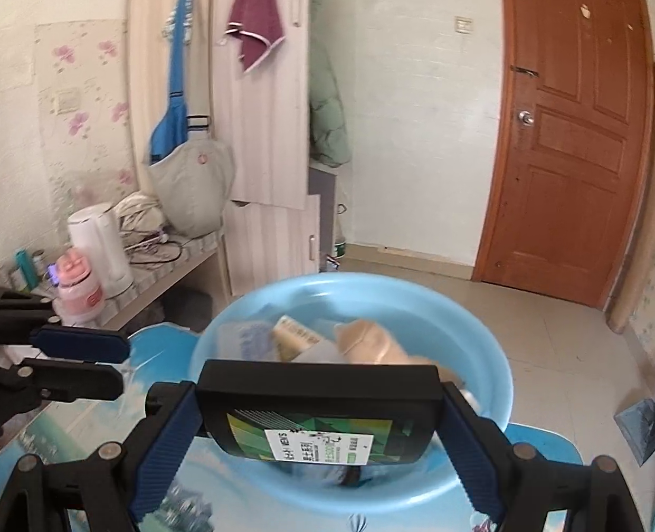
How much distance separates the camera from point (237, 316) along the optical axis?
282 millimetres

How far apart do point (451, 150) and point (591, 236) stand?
86.9 cm

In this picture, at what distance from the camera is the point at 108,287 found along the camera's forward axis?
636 mm

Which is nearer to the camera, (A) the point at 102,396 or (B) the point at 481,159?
(A) the point at 102,396

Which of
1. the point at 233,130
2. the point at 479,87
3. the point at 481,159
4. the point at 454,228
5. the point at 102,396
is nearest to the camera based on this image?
the point at 102,396

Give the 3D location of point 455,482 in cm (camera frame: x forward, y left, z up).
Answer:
(13.9, -7.2, -11.8)

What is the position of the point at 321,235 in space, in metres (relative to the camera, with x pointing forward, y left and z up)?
(1.376, 0.024, 0.129)

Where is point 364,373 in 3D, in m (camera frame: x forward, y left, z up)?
(0.099, -0.012, -0.034)

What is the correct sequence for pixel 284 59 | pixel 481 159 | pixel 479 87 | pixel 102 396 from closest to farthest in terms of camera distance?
pixel 102 396 < pixel 284 59 < pixel 479 87 < pixel 481 159

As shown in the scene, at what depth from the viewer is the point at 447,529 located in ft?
0.59

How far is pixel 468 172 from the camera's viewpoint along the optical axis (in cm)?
138.4

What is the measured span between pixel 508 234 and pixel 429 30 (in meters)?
1.05

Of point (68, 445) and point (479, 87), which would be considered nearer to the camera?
point (68, 445)

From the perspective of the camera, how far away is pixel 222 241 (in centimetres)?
110.7

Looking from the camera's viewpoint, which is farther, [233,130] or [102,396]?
[233,130]

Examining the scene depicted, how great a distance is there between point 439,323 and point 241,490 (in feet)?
0.78

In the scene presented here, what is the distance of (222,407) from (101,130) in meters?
1.23

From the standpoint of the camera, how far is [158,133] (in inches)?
32.53

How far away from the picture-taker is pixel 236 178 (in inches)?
38.62

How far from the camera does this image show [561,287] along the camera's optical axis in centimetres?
142.7

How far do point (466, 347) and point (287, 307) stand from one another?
0.18m

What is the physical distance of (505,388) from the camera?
0.654 feet

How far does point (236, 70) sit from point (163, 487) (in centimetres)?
100.3
